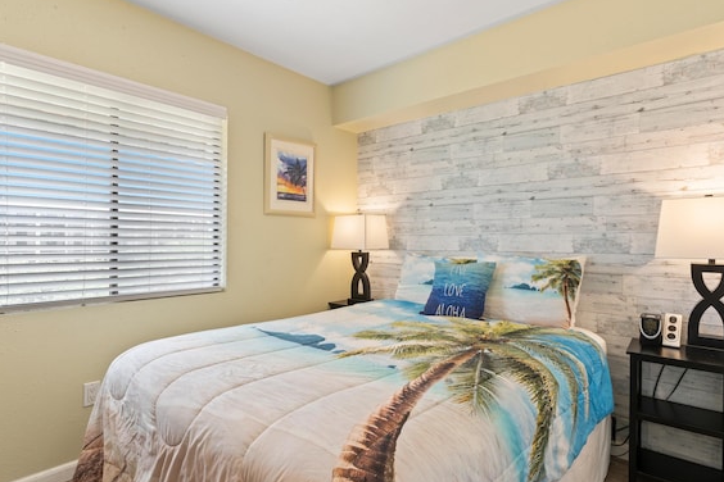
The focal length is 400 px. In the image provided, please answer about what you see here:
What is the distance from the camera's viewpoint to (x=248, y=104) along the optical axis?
3.00m

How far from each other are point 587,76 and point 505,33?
0.57 m

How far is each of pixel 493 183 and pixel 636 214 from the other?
3.01 feet

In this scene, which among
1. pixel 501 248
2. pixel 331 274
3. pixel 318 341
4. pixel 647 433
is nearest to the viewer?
pixel 318 341

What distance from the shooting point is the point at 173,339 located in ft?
6.13

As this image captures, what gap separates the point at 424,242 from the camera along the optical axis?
3.34 m

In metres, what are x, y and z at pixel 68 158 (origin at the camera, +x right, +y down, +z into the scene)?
(-1.56, -0.44, 2.16)

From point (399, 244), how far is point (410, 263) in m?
0.54

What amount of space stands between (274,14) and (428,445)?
8.27 ft

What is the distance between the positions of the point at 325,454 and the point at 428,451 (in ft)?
0.79

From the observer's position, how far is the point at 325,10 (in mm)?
2433

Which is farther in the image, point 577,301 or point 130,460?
point 577,301

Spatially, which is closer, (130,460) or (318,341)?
(130,460)

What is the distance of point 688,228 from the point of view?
189 centimetres

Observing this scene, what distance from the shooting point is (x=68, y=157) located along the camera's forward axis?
216 cm

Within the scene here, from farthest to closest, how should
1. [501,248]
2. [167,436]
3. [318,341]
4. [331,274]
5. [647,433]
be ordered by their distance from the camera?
[331,274] > [501,248] > [647,433] > [318,341] > [167,436]

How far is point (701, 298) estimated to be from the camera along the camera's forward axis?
208 centimetres

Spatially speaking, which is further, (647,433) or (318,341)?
(647,433)

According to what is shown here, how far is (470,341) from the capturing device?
1807 millimetres

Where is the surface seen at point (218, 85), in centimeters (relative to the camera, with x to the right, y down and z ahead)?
(-99, -108, 281)

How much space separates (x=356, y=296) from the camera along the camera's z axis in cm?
358

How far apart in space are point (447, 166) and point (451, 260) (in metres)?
0.91

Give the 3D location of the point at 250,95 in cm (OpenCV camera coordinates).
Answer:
(-82, -108, 301)
